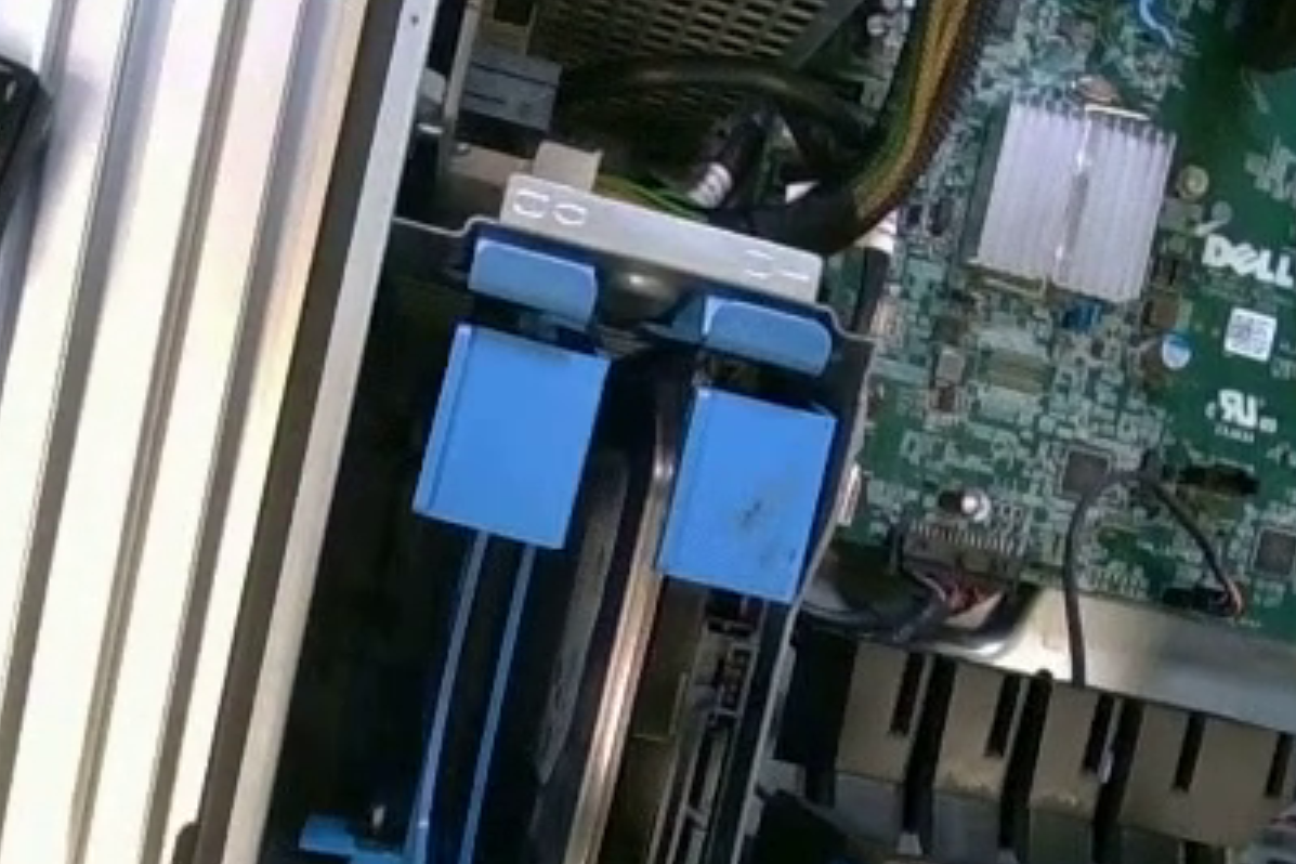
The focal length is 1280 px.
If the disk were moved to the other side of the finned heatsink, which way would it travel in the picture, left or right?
right

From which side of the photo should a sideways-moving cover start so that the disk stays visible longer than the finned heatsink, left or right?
right

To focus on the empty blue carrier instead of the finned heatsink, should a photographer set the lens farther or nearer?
nearer

